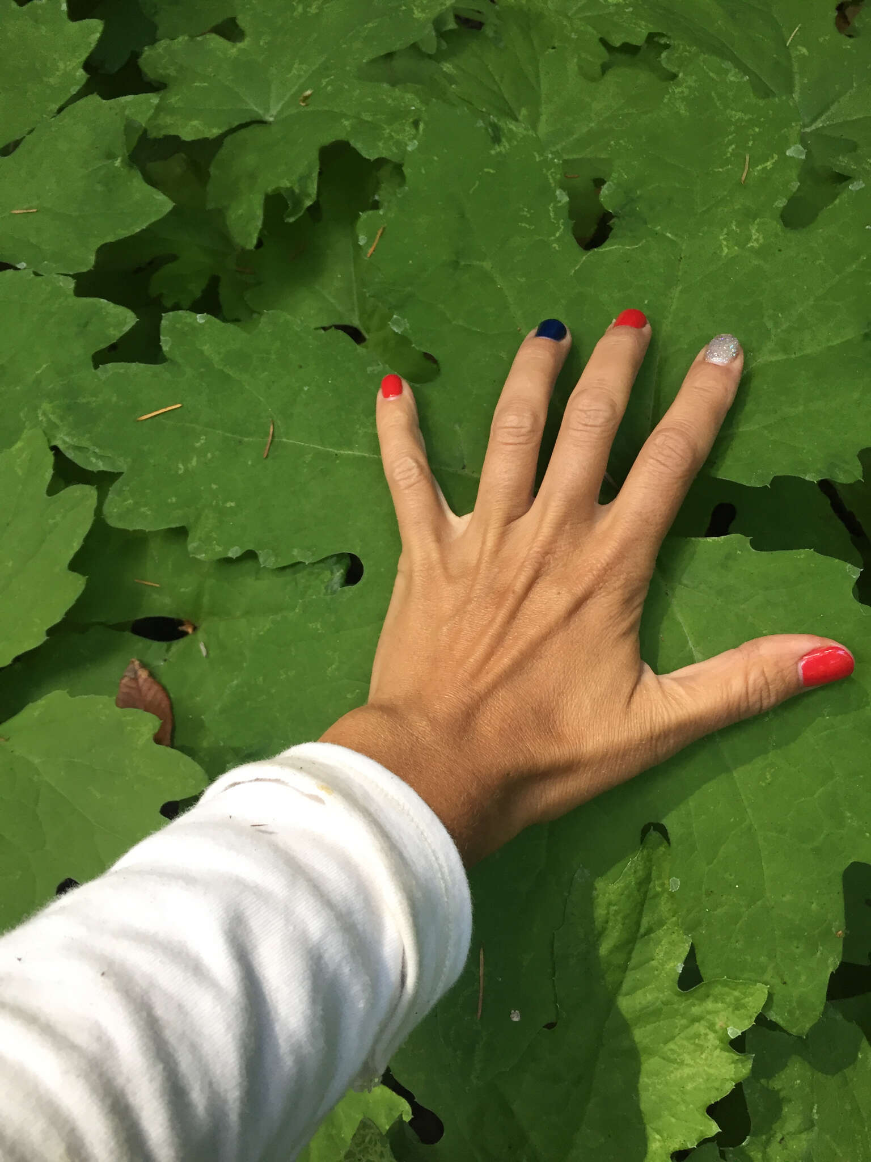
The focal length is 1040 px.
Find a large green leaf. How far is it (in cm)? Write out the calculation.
Location: (238, 434)
Edges: (46, 403), (381, 473)
Span in the image = sqrt((381 - 46)^2 + (473 - 403)^2) = 342 px
Actual span ≈ 11.8 cm
Depth = focal length * actual span / span in the image = 1040 * 11.8 / 342 = 35.9 cm
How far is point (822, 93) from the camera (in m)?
0.392
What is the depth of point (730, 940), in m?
0.335
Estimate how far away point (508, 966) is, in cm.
37.0
